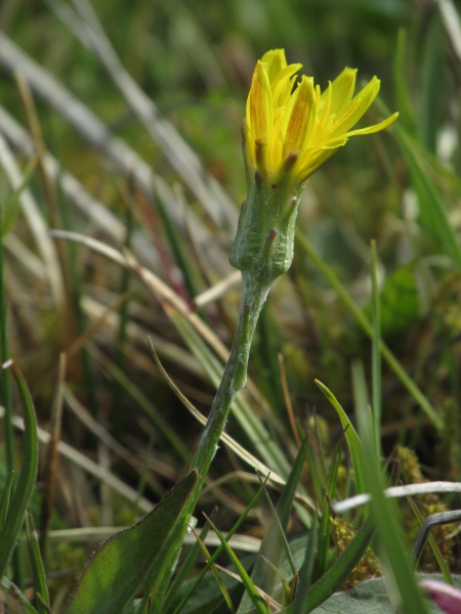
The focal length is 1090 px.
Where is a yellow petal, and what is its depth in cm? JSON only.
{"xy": [260, 105], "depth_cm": 18.0}
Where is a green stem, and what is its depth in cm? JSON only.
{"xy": [217, 418], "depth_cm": 18.2}
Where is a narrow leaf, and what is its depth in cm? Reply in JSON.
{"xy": [348, 435], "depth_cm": 19.1}
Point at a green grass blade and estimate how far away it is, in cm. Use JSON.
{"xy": [375, 348], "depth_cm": 21.1}
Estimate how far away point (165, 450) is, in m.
0.27
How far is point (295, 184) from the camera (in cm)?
18.4
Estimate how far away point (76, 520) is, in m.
0.24
